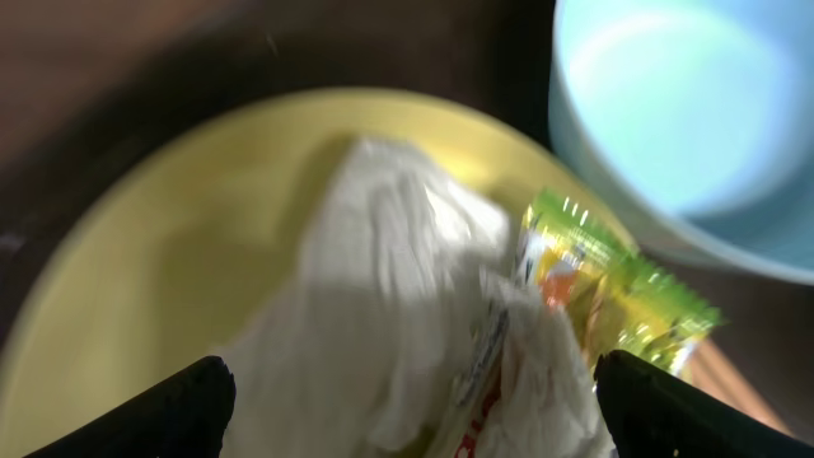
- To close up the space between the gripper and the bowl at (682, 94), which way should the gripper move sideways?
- Right
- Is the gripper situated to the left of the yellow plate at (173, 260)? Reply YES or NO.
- NO
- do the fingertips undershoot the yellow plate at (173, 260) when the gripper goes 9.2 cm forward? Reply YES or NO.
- NO
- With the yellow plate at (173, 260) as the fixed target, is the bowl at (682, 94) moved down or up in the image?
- Down
